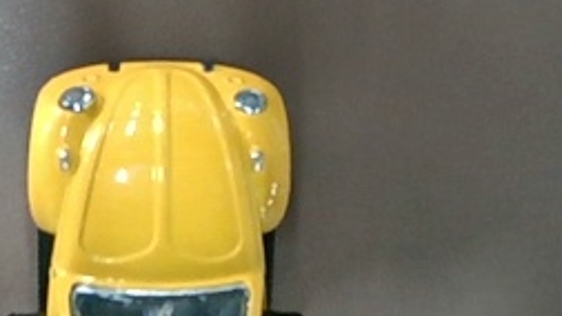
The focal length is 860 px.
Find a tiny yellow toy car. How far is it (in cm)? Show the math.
Pixel: (161, 159)
Endpoints: (45, 310), (263, 310)
Size in pixels = 263 − 45 = 218 px
Physical size ≈ 3.6 cm
Distance = focal length × physical size / size in pixels = 860 × 3.6 / 218 = 14.2 cm
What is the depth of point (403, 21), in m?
0.17
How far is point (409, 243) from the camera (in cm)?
17.4
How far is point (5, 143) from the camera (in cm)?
16.2
